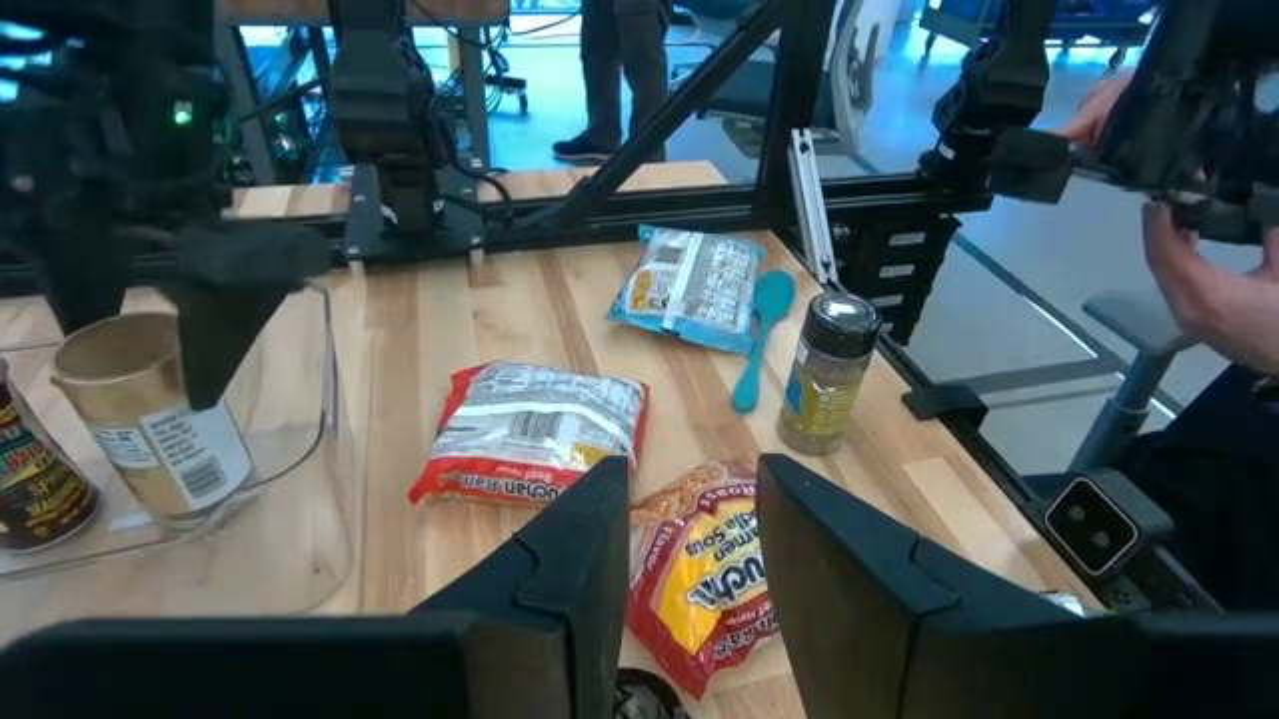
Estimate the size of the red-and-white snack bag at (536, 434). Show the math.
Physical size ≈ 12.7 cm
Edges: (438, 431), (642, 438)
Size in pixels = √((642 - 438)² + (438 - 431)²) = 204 px
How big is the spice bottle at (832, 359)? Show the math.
Physical size ≈ 11.0 cm
Edges: (807, 452), (850, 294)
Size in pixels = √((850 - 807)² + (452 - 294)²) = 164 px
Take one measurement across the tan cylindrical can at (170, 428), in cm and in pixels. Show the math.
Physical size ≈ 11.0 cm
Edges: (96, 324), (222, 500)
Size in pixels = √((222 - 96)² + (500 - 324)²) = 216 px
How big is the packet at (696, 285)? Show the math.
Physical size ≈ 10.2 cm
Edges: (634, 270), (752, 299)
Size in pixels = √((752 - 634)² + (299 - 270)²) = 122 px
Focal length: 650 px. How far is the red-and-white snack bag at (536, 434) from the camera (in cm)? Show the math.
Depth = focal length × physical size / size in pixels = 650 × 12.7 / 204 = 40.5 cm
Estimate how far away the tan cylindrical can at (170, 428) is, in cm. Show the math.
Depth = focal length × physical size / size in pixels = 650 × 11.0 / 216 = 33.1 cm
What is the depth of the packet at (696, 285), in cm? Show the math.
Depth = focal length × physical size / size in pixels = 650 × 10.2 / 122 = 54.3 cm
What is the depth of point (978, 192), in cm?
73.4
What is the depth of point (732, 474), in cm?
37.5
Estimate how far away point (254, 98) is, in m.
1.680
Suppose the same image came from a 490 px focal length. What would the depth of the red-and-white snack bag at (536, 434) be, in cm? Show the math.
Depth = focal length × physical size / size in pixels = 490 × 12.7 / 204 = 30.5 cm
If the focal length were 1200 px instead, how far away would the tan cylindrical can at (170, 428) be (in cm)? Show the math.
Depth = focal length × physical size / size in pixels = 1200 × 11.0 / 216 = 61.1 cm
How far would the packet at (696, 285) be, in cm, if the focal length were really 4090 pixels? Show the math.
Depth = focal length × physical size / size in pixels = 4090 × 10.2 / 122 = 342.0 cm
